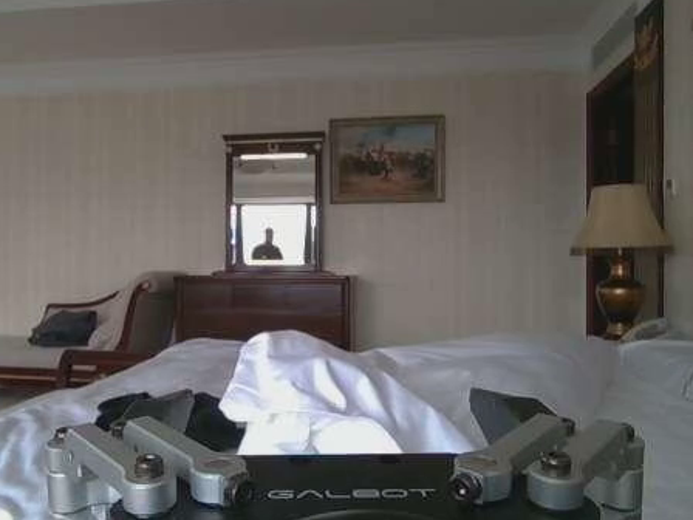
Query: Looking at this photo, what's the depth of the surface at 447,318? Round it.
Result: about 4.30 metres
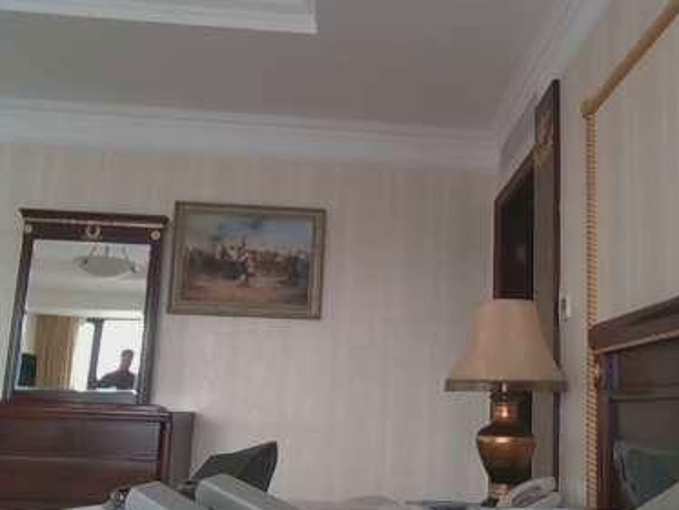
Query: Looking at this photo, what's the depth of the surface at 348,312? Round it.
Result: about 3.84 metres
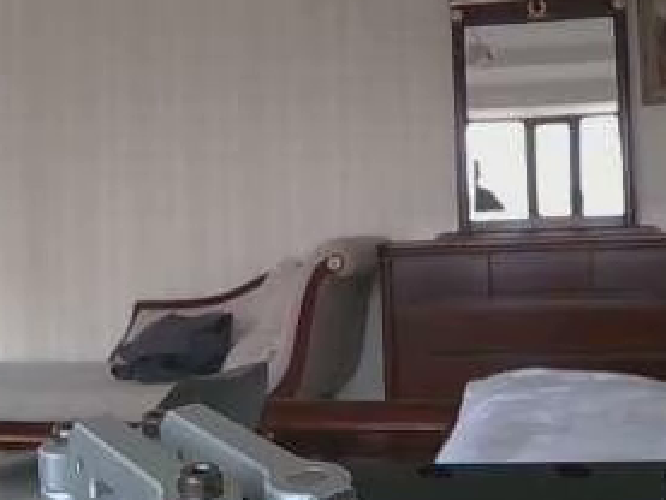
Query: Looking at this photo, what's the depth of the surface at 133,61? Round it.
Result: about 4.24 metres
